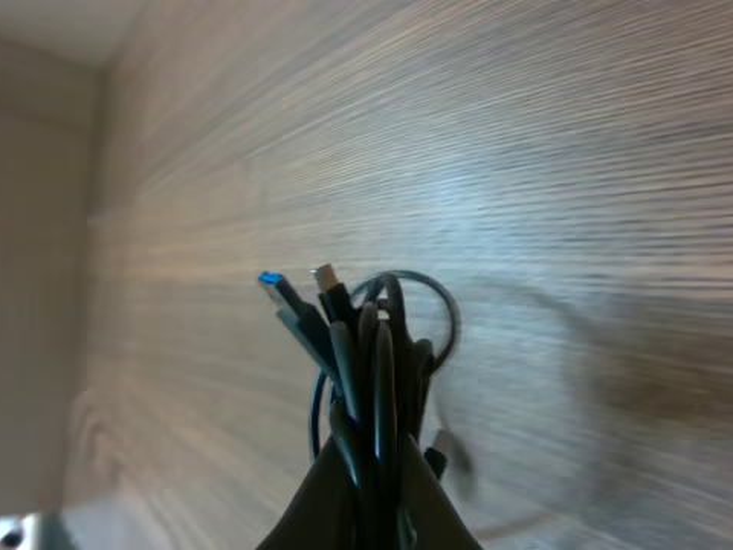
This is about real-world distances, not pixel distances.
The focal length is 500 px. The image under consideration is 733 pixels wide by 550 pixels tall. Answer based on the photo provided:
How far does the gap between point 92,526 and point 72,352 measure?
30.6 cm

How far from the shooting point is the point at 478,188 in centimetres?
22.2

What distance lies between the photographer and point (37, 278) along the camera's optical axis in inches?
32.82

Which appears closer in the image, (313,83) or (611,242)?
(611,242)

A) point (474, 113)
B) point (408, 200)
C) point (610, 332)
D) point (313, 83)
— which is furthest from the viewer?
point (313, 83)

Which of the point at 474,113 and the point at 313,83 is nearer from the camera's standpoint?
the point at 474,113

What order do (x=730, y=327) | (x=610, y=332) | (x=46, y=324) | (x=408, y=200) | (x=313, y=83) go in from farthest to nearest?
(x=46, y=324) > (x=313, y=83) > (x=408, y=200) > (x=610, y=332) > (x=730, y=327)

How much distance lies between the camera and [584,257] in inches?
7.16

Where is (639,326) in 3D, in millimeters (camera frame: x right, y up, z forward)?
(92, -17, 165)

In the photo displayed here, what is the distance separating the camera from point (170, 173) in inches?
21.71

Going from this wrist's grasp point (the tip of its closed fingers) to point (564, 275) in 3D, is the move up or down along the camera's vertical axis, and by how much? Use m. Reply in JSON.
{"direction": "up", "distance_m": 0.034}

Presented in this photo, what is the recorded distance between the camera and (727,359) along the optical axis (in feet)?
0.477

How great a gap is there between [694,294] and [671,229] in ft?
0.072

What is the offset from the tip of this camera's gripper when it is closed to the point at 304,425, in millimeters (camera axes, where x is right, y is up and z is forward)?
(-40, -60, 216)

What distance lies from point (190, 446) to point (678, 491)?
1.310ft

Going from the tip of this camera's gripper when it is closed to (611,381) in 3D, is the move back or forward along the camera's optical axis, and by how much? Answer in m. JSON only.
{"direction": "forward", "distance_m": 0.076}

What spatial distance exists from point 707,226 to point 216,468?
1.254 feet

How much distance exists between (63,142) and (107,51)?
0.175 meters

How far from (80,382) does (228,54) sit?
2.049 ft

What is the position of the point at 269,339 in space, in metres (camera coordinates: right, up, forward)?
(-0.069, -0.046, 0.353)

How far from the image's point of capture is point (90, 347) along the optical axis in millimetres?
775

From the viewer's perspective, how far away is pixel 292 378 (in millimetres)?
326

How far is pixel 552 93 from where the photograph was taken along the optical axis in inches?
7.76

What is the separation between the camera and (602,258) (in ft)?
0.580

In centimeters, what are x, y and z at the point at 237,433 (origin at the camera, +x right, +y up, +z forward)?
(-9.8, -12.1, 37.9)

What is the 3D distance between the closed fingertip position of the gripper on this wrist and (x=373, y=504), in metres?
0.019

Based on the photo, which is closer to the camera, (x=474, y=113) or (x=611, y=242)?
(x=611, y=242)
